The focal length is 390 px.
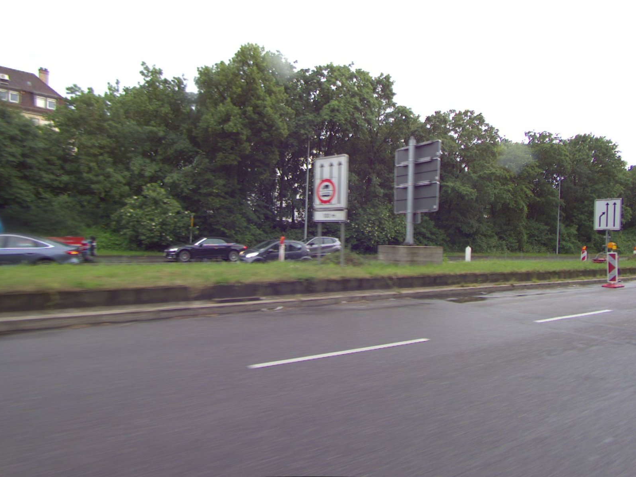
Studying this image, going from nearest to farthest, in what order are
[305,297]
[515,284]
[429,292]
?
1. [305,297]
2. [429,292]
3. [515,284]

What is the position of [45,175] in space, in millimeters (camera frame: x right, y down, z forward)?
(-18175, -4071, 25840)

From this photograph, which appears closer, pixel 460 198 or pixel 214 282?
pixel 214 282

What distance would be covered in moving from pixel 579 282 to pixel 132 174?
2795cm

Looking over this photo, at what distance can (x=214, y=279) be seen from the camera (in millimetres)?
8772

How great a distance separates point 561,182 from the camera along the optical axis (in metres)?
51.0

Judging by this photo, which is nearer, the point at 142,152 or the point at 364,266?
the point at 364,266

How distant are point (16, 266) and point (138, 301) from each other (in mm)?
5356

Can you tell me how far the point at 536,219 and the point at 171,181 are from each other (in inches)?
1956

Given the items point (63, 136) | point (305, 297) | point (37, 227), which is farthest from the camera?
point (63, 136)

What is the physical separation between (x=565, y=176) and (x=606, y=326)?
52067mm

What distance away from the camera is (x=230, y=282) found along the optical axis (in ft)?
29.3

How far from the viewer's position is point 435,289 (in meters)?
11.4

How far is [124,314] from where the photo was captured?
23.3 ft

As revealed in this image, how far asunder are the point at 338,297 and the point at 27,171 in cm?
2560

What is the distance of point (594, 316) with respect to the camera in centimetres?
819

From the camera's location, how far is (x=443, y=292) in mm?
11540

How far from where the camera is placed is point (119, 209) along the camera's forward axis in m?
26.7

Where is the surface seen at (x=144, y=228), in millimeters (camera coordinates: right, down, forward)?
(-11718, -644, 26249)

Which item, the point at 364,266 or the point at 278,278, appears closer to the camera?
the point at 278,278

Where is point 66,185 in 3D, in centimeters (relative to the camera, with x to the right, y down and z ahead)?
(-1789, -358, 2752)

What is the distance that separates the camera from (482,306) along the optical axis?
29.8ft

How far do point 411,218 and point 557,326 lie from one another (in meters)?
8.03
